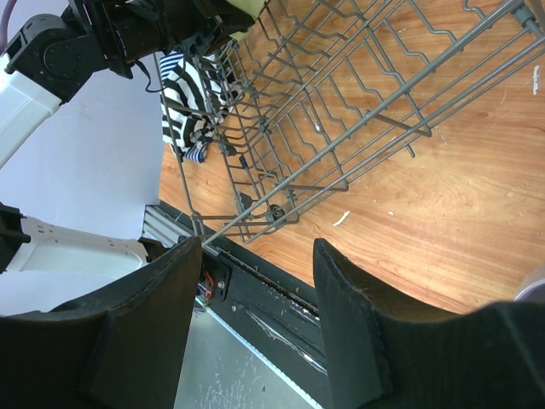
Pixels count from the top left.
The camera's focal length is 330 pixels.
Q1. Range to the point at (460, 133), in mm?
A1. I'd estimate 348 mm.

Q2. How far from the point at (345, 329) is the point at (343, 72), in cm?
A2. Roughly 42.6 cm.

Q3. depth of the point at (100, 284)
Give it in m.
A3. It's about 0.866 m away.

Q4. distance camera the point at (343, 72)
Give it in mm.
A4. About 448 mm from the camera.

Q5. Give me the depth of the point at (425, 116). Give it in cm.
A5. The camera is 37.6 cm from the point at (425, 116).

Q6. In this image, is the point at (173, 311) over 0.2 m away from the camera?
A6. no

